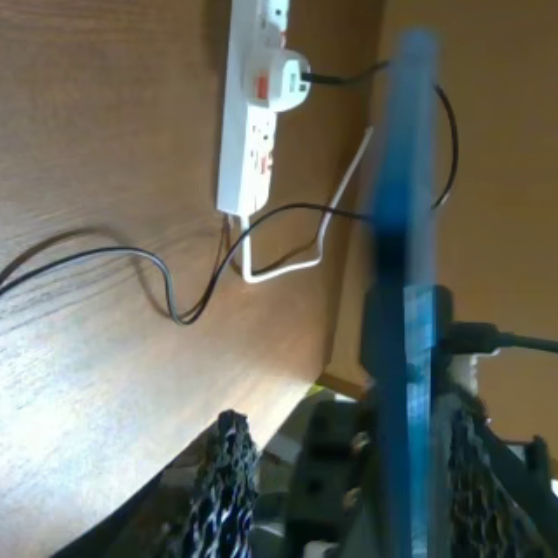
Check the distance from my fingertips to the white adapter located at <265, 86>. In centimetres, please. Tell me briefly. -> approx 40.0 cm
